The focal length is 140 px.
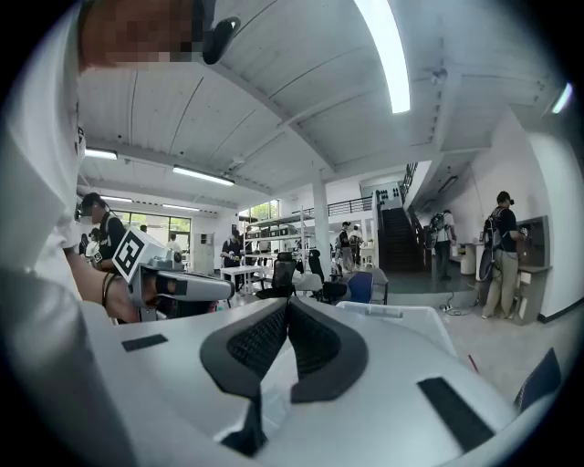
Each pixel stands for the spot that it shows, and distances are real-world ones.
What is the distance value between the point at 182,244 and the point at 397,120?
23.201ft

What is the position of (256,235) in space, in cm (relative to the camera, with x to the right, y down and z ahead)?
(-94.3, 15.6, 349.7)

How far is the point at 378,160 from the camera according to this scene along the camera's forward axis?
220.9 cm

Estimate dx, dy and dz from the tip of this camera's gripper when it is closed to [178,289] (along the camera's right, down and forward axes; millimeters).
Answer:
(-138, 23, 30)

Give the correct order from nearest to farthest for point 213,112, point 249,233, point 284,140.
1. point 213,112
2. point 284,140
3. point 249,233

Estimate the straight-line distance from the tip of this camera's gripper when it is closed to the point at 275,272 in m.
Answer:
2.568

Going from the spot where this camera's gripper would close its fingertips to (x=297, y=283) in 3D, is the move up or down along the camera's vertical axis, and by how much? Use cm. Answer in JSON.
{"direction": "down", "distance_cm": 83.9}

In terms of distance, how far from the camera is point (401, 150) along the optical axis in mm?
1918

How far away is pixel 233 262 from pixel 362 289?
9.554 feet

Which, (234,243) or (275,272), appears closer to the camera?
(275,272)

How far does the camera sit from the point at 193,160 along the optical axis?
2112 millimetres

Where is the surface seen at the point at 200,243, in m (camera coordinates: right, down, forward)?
(-3.761, 0.541, 4.942)

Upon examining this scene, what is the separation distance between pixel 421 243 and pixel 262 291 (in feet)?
16.875

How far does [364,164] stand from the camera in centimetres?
237.5

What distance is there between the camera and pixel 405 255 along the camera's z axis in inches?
165.52

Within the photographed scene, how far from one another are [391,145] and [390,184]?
7.627 metres

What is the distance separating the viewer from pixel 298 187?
3.233 meters

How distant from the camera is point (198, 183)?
9.962ft

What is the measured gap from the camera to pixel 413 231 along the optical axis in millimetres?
4412

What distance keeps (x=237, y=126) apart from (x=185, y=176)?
6.562 feet

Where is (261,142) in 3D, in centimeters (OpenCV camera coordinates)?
(-49.9, -137.2, 192.6)

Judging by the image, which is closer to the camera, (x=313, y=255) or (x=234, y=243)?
(x=313, y=255)

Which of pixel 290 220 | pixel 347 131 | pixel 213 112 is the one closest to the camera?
pixel 213 112

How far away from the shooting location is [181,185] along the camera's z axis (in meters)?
2.943

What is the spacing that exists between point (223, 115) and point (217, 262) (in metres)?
5.451

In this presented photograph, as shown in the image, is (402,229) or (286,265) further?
(402,229)

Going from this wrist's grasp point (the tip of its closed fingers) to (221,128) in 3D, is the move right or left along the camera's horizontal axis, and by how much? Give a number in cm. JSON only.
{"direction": "left", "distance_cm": 100.6}
